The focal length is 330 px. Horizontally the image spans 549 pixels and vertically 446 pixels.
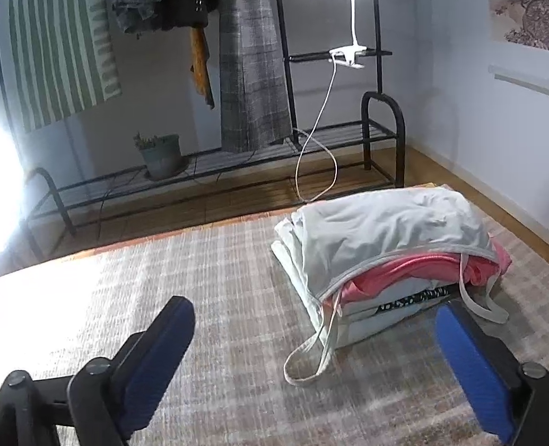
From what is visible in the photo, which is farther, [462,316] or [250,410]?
[250,410]

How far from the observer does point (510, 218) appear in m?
0.963

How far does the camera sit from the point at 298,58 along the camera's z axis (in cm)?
96.7

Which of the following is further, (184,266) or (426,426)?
(184,266)

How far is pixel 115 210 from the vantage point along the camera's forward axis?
1438 mm

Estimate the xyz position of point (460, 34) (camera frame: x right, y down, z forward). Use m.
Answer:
(0.716, -0.748, 0.974)

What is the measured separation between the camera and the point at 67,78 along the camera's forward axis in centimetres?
87.5

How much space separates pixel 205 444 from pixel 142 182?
1.022 meters

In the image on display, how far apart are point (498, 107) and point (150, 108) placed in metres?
1.462

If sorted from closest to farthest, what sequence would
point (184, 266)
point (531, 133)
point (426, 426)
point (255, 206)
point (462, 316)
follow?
point (462, 316), point (426, 426), point (184, 266), point (531, 133), point (255, 206)

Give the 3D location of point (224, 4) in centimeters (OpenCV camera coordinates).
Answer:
(-14.6, -55.8, 70.0)

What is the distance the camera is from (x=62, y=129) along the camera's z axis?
1.329m

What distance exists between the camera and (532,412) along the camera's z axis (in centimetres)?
4.6

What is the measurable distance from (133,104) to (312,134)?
84.4cm

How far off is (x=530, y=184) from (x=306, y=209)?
0.930 m

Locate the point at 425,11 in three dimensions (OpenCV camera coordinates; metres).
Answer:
(0.665, -0.966, 1.142)

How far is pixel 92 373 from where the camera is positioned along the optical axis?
71 mm

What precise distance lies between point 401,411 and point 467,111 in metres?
1.258

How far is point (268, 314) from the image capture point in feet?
1.302

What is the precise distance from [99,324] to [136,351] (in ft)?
1.360

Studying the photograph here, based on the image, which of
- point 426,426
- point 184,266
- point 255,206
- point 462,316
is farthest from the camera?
point 255,206

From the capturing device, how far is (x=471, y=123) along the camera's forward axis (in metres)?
1.102

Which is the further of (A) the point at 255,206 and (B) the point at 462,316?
(A) the point at 255,206
